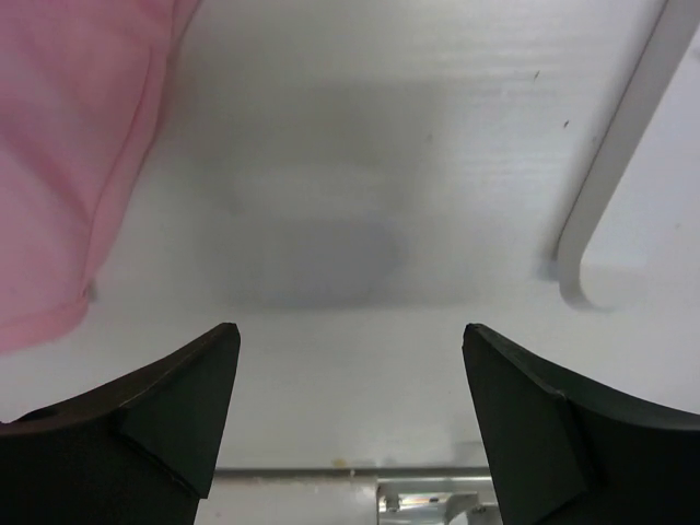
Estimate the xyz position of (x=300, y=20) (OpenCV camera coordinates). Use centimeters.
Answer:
(-1.8, -7.9, 13.7)

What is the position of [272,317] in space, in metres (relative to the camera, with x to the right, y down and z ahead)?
(-0.042, 0.025, 0.213)

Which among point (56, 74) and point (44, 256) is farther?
point (44, 256)

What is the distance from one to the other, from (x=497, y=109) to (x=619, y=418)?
0.120m

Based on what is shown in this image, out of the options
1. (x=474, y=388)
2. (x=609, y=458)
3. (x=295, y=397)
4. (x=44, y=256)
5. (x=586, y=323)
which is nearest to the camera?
(x=609, y=458)

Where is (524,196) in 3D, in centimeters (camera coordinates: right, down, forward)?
(6.8, -2.9, 17.5)

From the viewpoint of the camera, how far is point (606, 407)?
2.88 inches

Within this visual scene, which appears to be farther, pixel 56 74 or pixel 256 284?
pixel 256 284

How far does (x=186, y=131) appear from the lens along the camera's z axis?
157mm

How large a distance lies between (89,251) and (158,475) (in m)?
0.136

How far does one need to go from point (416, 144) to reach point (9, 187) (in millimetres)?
161

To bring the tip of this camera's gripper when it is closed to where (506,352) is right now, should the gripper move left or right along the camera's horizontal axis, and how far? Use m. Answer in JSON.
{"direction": "right", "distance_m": 0.041}

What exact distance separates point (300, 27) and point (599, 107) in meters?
0.109

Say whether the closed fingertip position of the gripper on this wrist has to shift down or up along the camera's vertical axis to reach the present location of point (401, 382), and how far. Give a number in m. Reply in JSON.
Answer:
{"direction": "down", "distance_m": 0.043}

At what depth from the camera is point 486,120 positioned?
15.6cm

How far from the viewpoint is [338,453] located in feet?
0.937

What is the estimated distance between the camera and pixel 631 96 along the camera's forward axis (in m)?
0.146

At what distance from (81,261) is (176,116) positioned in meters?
0.086

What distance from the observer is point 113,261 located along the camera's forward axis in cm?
19.2

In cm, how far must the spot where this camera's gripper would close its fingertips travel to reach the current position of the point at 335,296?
5.7

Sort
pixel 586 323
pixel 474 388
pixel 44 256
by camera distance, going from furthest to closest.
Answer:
1. pixel 586 323
2. pixel 44 256
3. pixel 474 388

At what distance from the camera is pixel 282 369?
23.5cm

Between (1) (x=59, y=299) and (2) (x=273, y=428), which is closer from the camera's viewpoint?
(1) (x=59, y=299)

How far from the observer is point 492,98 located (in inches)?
5.98

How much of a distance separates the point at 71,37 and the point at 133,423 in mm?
127

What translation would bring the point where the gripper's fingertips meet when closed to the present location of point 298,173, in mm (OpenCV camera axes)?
(-21, -58, 19)

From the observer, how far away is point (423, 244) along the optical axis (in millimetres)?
188
